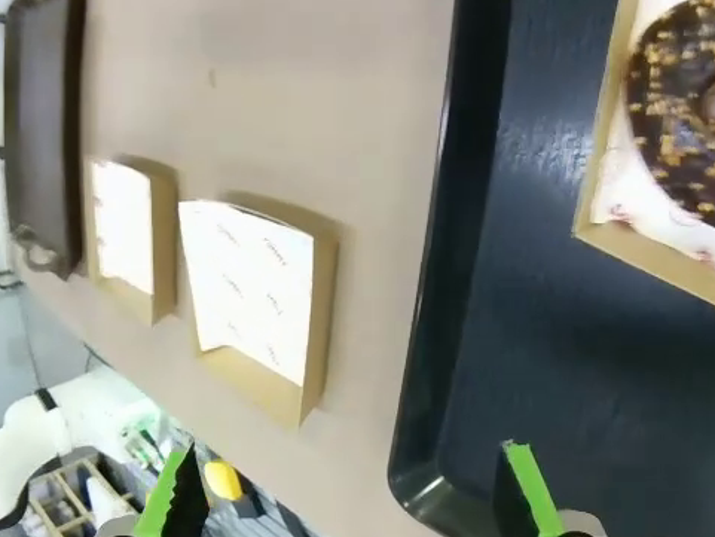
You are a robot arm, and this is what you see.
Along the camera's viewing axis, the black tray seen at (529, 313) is 0.27 metres out.
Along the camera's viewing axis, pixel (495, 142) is 0.26 metres out.
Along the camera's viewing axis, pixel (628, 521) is 0.25 metres out.
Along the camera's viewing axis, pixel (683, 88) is 0.17 metres out.
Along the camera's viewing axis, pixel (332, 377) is 0.37 metres out.
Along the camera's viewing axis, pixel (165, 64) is 0.43 metres out.
